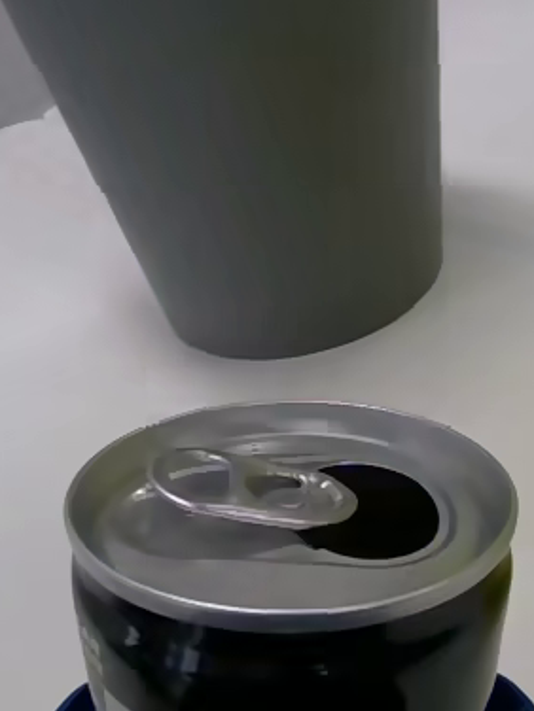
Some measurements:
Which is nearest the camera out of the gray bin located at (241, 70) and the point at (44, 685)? the point at (44, 685)
